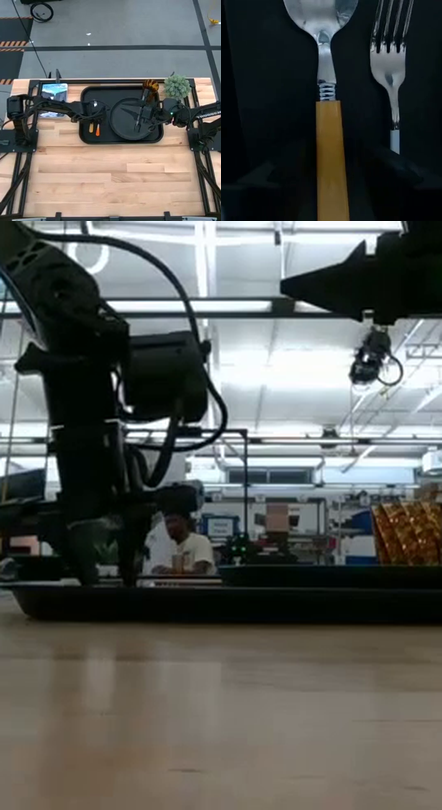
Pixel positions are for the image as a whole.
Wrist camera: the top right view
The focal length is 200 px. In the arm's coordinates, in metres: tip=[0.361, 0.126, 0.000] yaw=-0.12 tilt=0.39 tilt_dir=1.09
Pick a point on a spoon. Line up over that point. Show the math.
Spoon: pixel (330, 141)
Going straight down, the gripper lands at: (335, 147)
Offset right in the image: about -0.004 m
Offset up in the image: about 0.005 m
Image right, in the arm's axes = (cos(yaw), sin(yaw)) = (cos(-0.12), sin(-0.12)) = (0.993, -0.120)
Image up, in the arm's axes = (-sin(yaw), cos(yaw)) = (0.120, 0.993)
Move = offset right * image right + offset up * image up = -0.004 * (0.993, -0.120) + 0.005 * (0.120, 0.993) = (-0.003, 0.005) m
Target = tip + move = (0.361, 0.126) + (-0.003, 0.005) = (0.358, 0.131) m
Distance to move = sqrt((-0.003)^2 + 0.005^2) = 0.006 m
Lined up before moving (within 0.02 m)? 0.006 < 0.02, so yes
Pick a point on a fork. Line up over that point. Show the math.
Fork: pixel (393, 73)
Going straight down, the gripper lands at: (335, 147)
Offset right in the image: about 0.036 m
Offset up in the image: about 0.043 m
Image right, in the arm's axes = (cos(yaw), sin(yaw)) = (cos(-0.12), sin(-0.12)) = (0.993, -0.120)
Image up, in the arm's axes = (-sin(yaw), cos(yaw)) = (0.120, 0.993)
Move = offset right * image right + offset up * image up = 0.036 * (0.993, -0.120) + 0.043 * (0.120, 0.993) = (0.041, 0.038) m
Target = tip + move = (0.361, 0.126) + (0.041, 0.038) = (0.402, 0.164) m
Distance to move = sqrt(0.041^2 + 0.038^2) = 0.056 m
Lined up before moving (within 0.02 m)? 0.056 >= 0.02, so no
